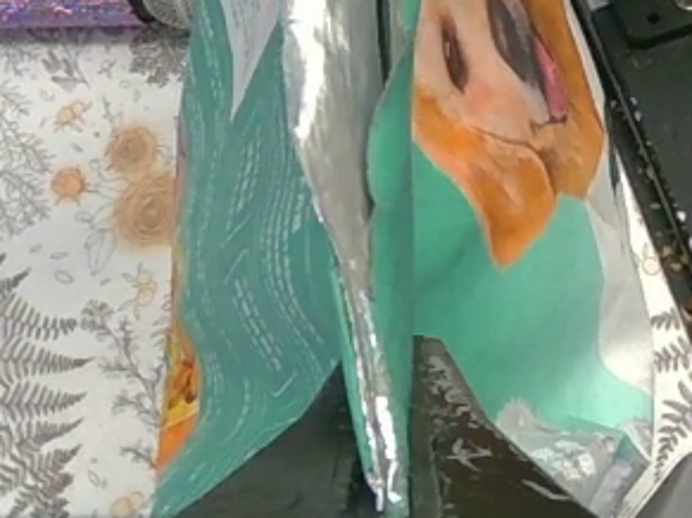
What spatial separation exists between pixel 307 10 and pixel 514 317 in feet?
0.43

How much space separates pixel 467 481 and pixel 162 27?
537 millimetres

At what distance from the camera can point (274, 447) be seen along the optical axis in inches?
3.96

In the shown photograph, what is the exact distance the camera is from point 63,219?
1.831 ft

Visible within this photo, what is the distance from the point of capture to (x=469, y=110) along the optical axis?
0.684 ft

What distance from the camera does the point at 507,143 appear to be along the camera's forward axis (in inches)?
8.63

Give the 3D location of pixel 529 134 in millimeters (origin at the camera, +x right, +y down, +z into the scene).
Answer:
(42, -28, 229)

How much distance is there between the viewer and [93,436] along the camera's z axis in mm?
503

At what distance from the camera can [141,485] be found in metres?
0.49

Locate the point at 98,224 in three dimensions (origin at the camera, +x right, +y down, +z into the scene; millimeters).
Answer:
(-130, -19, 551)

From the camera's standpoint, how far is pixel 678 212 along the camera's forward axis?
46.3 centimetres

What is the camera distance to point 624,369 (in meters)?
0.28

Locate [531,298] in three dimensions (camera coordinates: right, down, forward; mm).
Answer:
(42, 9, 230)

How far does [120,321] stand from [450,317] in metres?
0.35

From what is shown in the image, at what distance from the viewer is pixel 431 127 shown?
19.5 cm

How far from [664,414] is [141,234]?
278 mm

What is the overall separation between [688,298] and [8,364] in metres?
0.34
